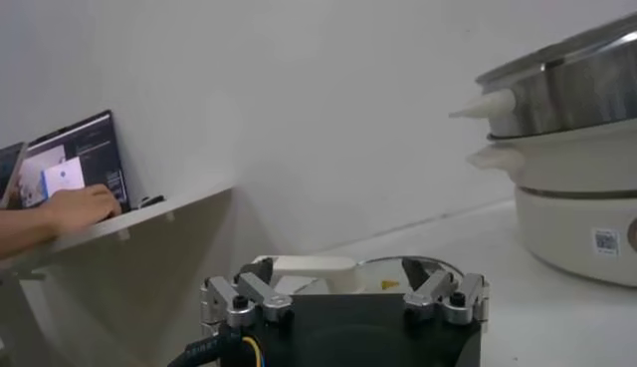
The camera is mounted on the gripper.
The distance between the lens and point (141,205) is 64.1 cm.
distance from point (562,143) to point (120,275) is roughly 96.9 cm
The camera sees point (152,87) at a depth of 74.5 cm.
